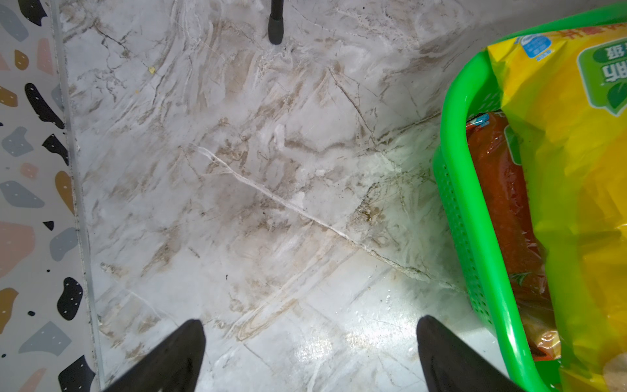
Question: Give the end-effector-frame move to the basket at (465, 169), all three parts.
Answer: 10.4 cm right, 4.1 cm up and 7.9 cm forward to reach the basket at (465, 169).

Question: Looking at this frame, how far are the fingertips from the orange-red bag at (502, 190)?
Answer: Around 19.7 cm, I'd say.

